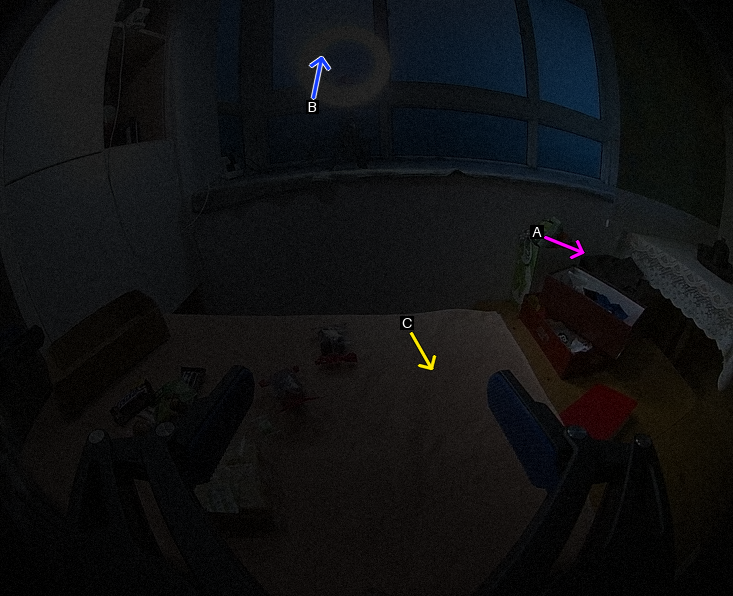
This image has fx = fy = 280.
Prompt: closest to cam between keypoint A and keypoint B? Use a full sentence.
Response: Measured from the camera, the closer of keypoint A and keypoint B is keypoint B.

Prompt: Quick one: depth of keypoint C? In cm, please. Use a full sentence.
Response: The distance from the camera to keypoint C comes out to 34.9 centimetres.

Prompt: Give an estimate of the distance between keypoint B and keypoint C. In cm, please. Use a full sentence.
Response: Keypoint C lies at a distance from keypoint B of about 87.3 centimetres.

